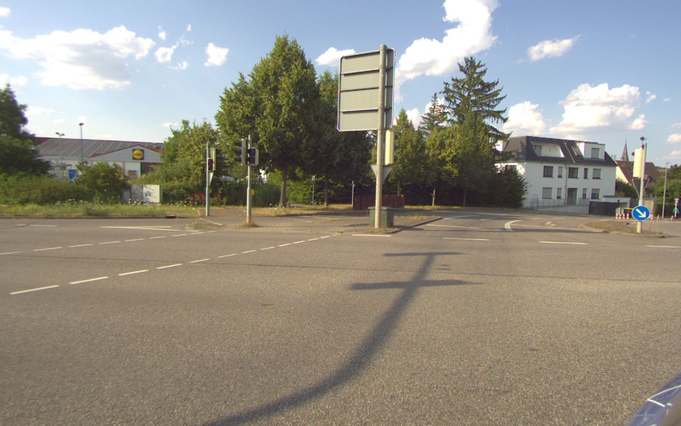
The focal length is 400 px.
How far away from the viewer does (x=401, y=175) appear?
34209 millimetres

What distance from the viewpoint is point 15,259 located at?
25.4ft

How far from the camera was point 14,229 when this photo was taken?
40.5 ft

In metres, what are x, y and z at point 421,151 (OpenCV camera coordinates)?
(7.25, -5.30, 35.93)

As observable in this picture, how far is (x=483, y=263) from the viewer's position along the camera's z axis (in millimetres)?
8372

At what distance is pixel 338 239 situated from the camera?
38.2 ft

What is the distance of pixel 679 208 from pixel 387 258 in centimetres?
7434

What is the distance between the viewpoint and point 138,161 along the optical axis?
255 feet

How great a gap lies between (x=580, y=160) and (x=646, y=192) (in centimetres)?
2346

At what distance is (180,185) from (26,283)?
73.1 feet

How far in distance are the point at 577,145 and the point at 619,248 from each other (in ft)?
185

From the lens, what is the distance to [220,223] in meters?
15.4

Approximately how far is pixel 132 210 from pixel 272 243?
35.4ft

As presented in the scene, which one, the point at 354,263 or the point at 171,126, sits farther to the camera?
the point at 171,126

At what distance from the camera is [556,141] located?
58.7 metres

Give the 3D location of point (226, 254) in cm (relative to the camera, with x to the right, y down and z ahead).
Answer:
(-250, 86, 885)

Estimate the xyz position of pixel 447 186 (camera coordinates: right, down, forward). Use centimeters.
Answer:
(1159, -275, 4361)

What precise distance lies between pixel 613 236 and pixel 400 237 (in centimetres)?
814

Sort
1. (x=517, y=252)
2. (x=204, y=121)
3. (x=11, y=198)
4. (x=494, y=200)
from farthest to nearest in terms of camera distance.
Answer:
(x=494, y=200), (x=204, y=121), (x=11, y=198), (x=517, y=252)

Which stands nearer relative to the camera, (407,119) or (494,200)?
(407,119)

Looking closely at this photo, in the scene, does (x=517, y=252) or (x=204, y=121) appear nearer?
(x=517, y=252)

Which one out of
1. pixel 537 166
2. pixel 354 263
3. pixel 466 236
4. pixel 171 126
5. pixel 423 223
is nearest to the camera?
pixel 354 263

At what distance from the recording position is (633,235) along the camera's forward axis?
48.3 feet
